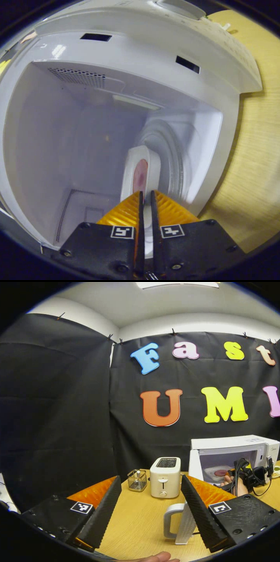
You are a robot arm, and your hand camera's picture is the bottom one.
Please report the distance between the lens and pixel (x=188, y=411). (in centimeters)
78.7 centimeters

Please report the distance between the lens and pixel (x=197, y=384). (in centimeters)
77.5 centimeters

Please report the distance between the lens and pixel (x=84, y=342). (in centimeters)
71.1 centimeters

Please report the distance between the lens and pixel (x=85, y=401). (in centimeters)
76.4 centimeters

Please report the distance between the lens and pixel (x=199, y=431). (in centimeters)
75.4 centimeters

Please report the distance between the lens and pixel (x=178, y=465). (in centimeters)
44.7 centimeters

